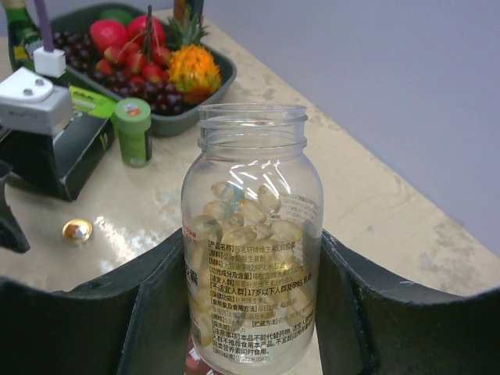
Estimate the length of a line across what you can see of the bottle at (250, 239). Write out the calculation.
Physical size ≈ 4.5 cm
Endpoints: (183, 239), (319, 239)
Apparent size = 319 − 183 = 136 px
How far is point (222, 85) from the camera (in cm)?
61.7
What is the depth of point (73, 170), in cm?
42.6
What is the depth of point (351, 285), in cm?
8.1
